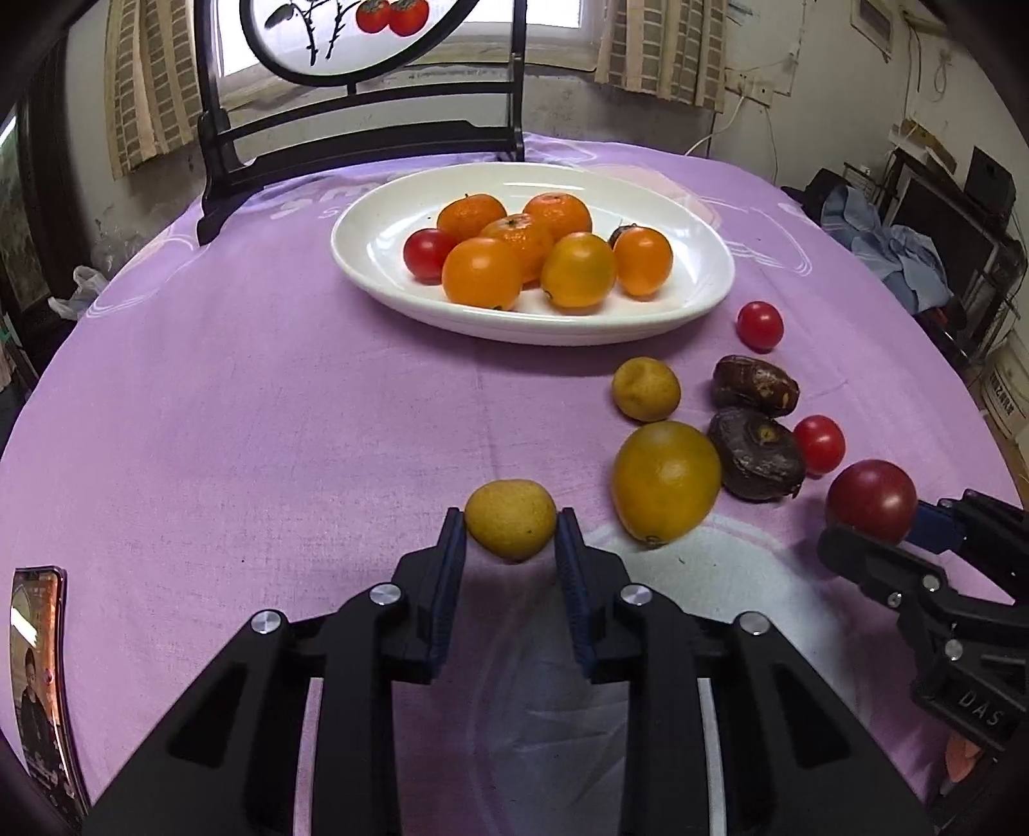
Query: Measuring how far the red tomato seen at (x=759, y=323) is from the small yellow fruit seen at (x=512, y=515), with the tape's end hooked on the red tomato seen at (x=759, y=323), which way does the tape run across the photo: left or right?
Result: Left
Query: Would you need to add to the red tomato seen at (x=759, y=323)'s x-coordinate to reach the centre's x?
Result: No
Query: If this photo were flipped upside down, would the small yellow fruit seen at (x=512, y=515) appear below the red tomato seen at (x=759, y=323)?
Result: No
